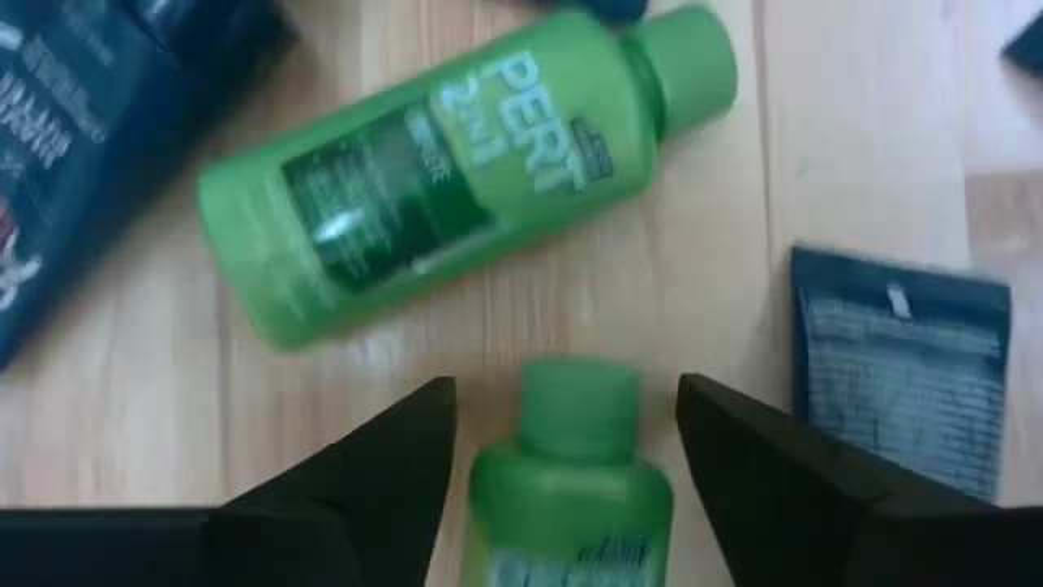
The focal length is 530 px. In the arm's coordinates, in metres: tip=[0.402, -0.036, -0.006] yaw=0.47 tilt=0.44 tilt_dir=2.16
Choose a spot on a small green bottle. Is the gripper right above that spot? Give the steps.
Small green bottle: at (566, 475)
Going straight down, the gripper lands at: (573, 390)
Offset right in the picture ≈ -0.002 m
Offset up in the picture ≈ -0.011 m
Picture right, in the arm's axes = (cos(yaw), sin(yaw)) = (cos(0.47), sin(0.47)) = (0.892, 0.453)
Picture up, in the arm's axes = (-sin(yaw), cos(yaw)) = (-0.453, 0.892)
Move = offset right × picture right + offset up × picture up = -0.002 × (0.892, 0.453) + (-0.011) × (-0.453, 0.892) = (0.003, -0.011) m
New position = tip + move = (0.402, -0.036) + (0.003, -0.011) = (0.405, -0.047) m
Distance to move = √(0.003² + (-0.011)²) = 0.011 m
Lined up (within 0.02 m)? 0.011 < 0.02, so yes
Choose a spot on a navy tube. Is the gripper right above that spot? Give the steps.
Navy tube: at (900, 359)
Going straight down, the gripper lands at: (573, 390)
Offset right in the picture ≈ 0.064 m
Offset up in the picture ≈ 0.006 m
Picture right, in the arm's axes = (cos(yaw), sin(yaw)) = (cos(0.47), sin(0.47)) = (0.892, 0.453)
Picture up, in the arm's axes = (-sin(yaw), cos(yaw)) = (-0.453, 0.892)
Move = offset right × picture right + offset up × picture up = 0.064 × (0.892, 0.453) + 0.006 × (-0.453, 0.892) = (0.054, 0.034) m
New position = tip + move = (0.402, -0.036) + (0.054, 0.034) = (0.456, -0.002) m
Distance to move = √(0.054² + 0.034²) = 0.064 m
Lined up (within 0.02 m)? 0.064 ≥ 0.02, so no
